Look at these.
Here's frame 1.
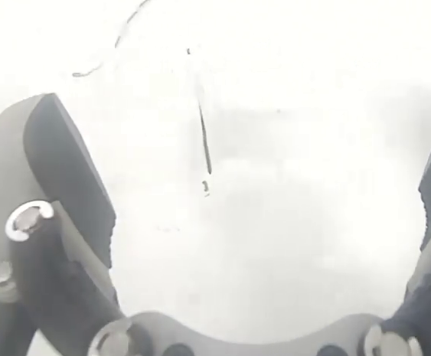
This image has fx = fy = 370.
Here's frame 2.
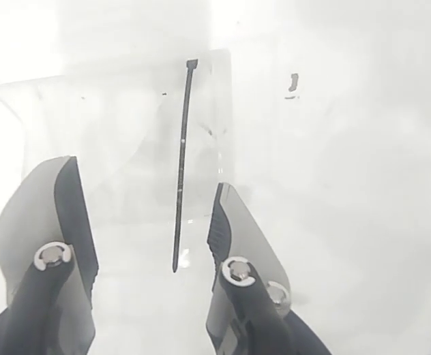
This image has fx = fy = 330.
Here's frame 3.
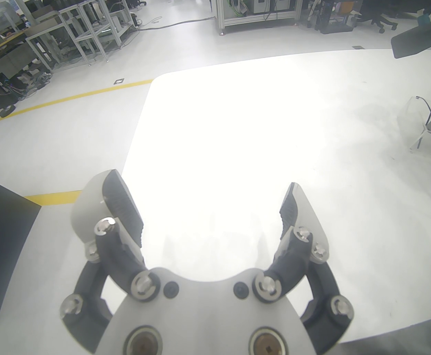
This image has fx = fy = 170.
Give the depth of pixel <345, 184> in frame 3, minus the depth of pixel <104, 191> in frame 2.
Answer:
0.054 meters.
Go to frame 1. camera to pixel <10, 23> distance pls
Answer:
0.288 meters.
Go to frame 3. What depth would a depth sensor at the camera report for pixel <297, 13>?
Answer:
2.249 meters.
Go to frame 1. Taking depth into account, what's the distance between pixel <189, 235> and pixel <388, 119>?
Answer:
0.169 meters.
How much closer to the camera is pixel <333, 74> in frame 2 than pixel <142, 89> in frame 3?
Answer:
1.692 meters.
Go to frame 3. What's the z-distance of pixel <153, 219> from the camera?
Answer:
0.224 meters.
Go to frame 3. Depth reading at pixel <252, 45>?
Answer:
2.126 meters.
